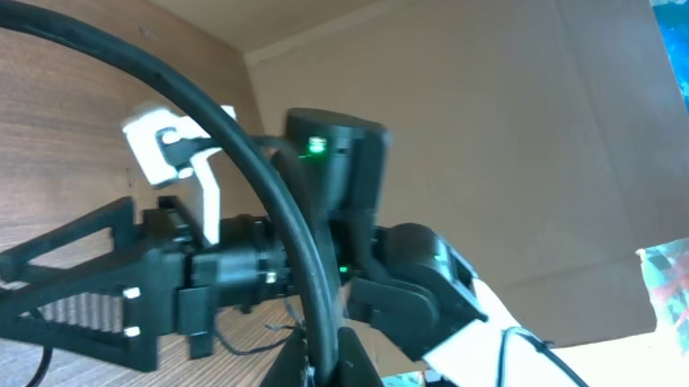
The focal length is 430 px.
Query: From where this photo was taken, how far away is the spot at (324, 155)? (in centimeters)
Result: ~25.4 cm
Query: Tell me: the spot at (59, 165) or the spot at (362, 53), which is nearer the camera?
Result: the spot at (59, 165)
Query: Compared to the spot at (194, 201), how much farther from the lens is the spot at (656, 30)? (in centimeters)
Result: ~54.5 cm
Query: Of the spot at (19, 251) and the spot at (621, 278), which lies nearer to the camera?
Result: the spot at (19, 251)
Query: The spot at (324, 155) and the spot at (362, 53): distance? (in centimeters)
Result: ~70.7 cm
